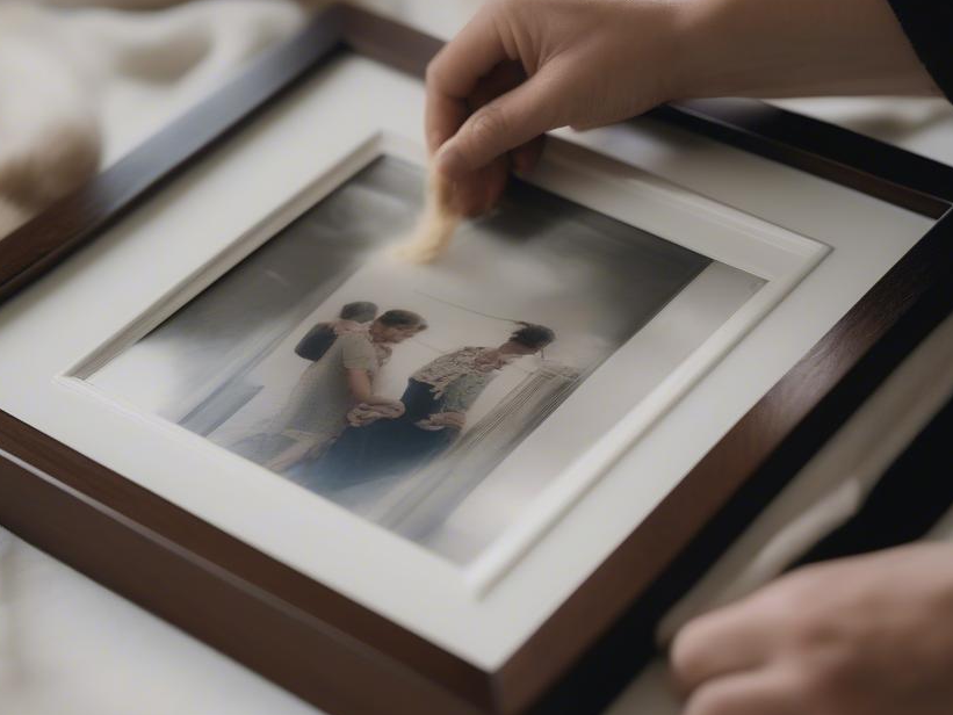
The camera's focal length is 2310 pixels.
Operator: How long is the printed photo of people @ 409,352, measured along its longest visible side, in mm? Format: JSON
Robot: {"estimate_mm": 240}
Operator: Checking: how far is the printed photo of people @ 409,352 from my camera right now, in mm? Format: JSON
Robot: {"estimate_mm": 838}
